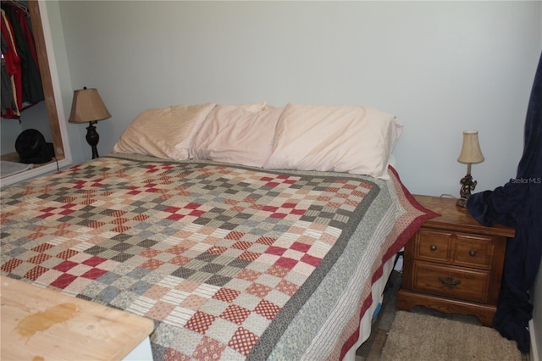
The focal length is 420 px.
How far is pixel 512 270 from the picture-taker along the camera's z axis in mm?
1991

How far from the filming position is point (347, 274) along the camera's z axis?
1.42 meters

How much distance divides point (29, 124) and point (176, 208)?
10.1ft

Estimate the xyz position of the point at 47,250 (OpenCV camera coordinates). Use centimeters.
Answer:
(-75, 24, 143)

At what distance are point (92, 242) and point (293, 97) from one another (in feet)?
5.18

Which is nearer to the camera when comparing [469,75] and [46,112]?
[469,75]

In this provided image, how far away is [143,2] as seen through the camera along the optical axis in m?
2.95

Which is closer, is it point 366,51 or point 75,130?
point 366,51

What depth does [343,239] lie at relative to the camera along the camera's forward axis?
1500mm

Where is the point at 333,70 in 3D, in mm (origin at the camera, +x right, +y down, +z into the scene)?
(367, -647, 2504)

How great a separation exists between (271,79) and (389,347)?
5.51 ft

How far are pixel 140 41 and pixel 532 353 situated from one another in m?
2.97

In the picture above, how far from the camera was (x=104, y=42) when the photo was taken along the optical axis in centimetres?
321

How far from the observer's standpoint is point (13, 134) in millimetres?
4137

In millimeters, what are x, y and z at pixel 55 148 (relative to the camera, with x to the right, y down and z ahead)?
(-1779, -262, 3504)

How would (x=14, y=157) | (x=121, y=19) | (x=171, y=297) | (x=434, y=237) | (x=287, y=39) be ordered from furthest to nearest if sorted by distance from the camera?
(x=14, y=157)
(x=121, y=19)
(x=287, y=39)
(x=434, y=237)
(x=171, y=297)

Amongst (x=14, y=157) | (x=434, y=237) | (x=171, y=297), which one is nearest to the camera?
(x=171, y=297)

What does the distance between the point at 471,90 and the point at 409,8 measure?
1.78 feet

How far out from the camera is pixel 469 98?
2.24 meters

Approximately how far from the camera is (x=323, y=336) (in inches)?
47.4

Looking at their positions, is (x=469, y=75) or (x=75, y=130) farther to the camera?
(x=75, y=130)

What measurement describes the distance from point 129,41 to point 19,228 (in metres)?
1.90

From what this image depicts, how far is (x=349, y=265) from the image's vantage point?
1446mm
